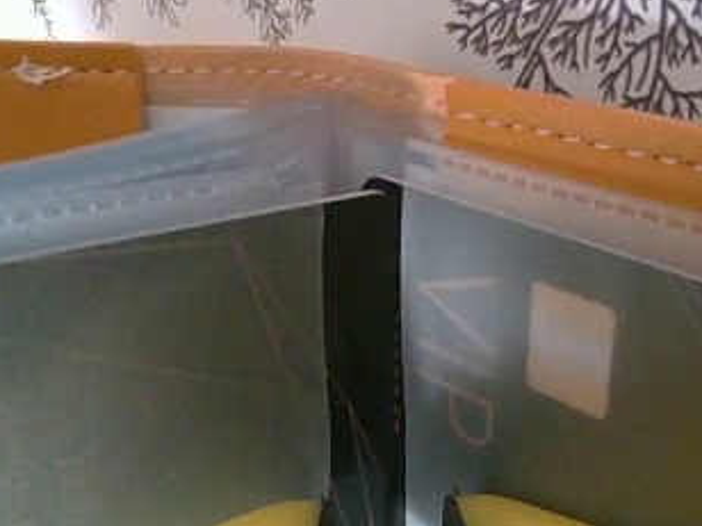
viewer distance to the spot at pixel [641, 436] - 7.5 centimeters
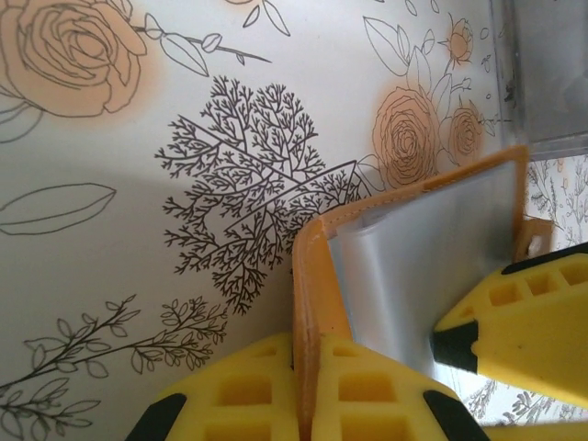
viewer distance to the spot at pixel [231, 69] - 8.7 centimeters
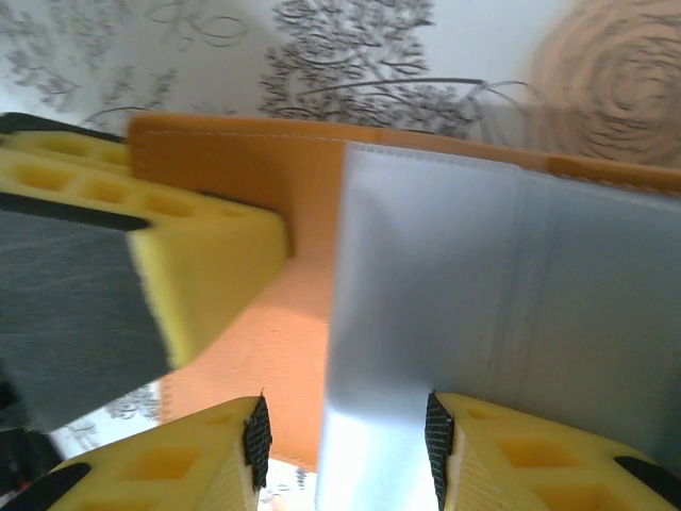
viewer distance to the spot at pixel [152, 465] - 6.9 centimeters
